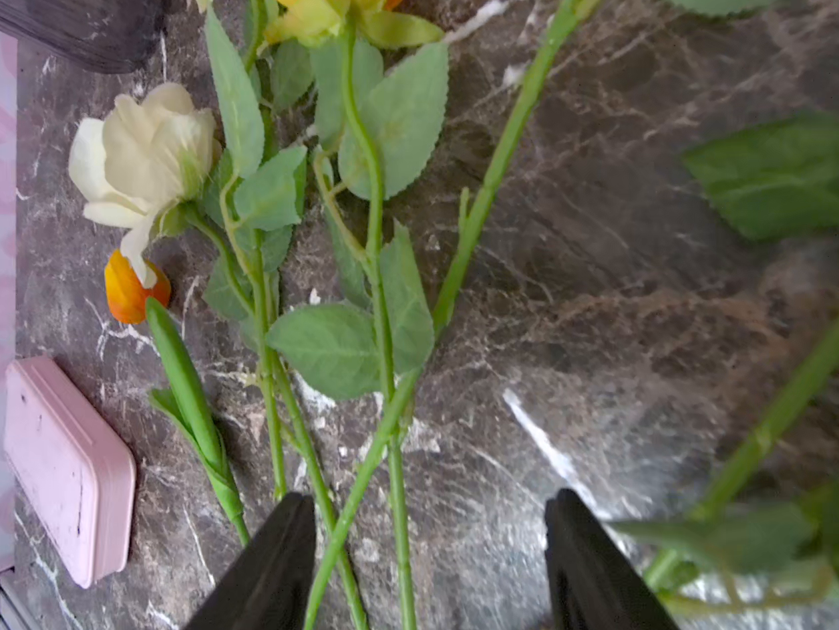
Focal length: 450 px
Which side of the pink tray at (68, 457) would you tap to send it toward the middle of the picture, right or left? left
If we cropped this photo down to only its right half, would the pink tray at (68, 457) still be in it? no
